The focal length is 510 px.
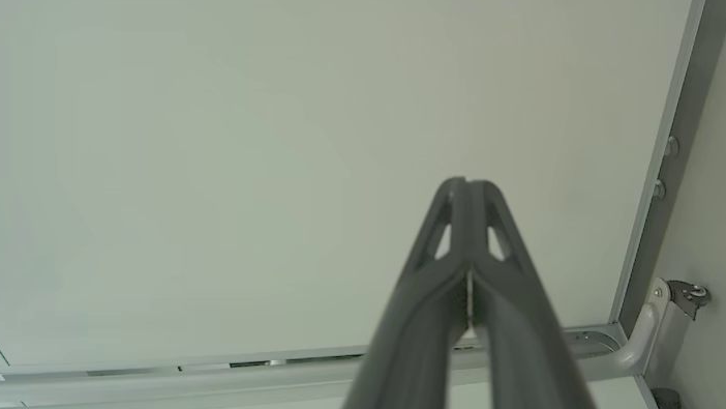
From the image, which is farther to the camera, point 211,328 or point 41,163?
point 211,328

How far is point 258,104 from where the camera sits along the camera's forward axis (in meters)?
0.746

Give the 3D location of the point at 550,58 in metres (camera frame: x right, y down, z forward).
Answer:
(0.267, -0.207, 0.683)

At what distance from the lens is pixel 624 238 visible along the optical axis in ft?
2.855

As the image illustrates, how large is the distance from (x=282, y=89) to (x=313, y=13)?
11.8cm

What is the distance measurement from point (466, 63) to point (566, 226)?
1.169 ft

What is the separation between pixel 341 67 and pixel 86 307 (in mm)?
640

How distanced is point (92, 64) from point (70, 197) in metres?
0.230

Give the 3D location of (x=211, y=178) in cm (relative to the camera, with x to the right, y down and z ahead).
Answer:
(-22.4, -4.1, 81.7)

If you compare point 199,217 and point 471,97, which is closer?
point 471,97

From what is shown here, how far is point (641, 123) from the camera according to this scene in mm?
733

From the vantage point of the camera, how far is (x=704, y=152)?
0.735 m

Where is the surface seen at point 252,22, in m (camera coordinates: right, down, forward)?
(-0.143, -0.239, 0.680)

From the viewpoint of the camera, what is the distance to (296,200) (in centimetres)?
83.9

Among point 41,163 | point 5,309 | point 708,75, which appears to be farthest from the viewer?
point 5,309

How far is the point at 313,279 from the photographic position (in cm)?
93.5

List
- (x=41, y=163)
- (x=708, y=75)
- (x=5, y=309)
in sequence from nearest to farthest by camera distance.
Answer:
(x=708, y=75) < (x=41, y=163) < (x=5, y=309)

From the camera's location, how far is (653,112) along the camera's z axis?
720mm

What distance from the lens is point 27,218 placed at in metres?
0.873

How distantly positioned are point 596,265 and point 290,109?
0.614 m

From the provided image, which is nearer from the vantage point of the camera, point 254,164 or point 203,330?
point 254,164

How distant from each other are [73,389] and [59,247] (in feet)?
0.782

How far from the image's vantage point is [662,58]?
0.668m
